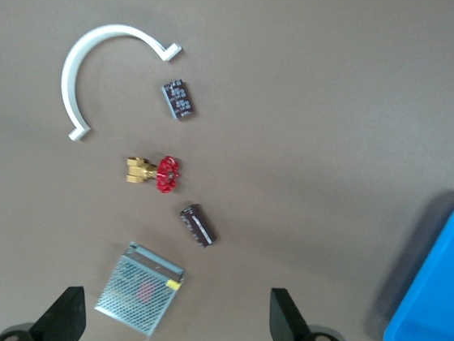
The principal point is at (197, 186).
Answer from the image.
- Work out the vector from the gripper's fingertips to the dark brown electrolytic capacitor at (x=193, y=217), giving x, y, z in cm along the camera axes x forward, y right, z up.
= 30.0, 0.5, 1.7
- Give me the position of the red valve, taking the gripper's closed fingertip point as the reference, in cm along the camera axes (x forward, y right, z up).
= 26.8, -2.9, 8.9
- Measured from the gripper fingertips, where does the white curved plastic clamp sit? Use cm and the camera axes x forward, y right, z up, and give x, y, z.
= 25.0, -11.4, 26.5
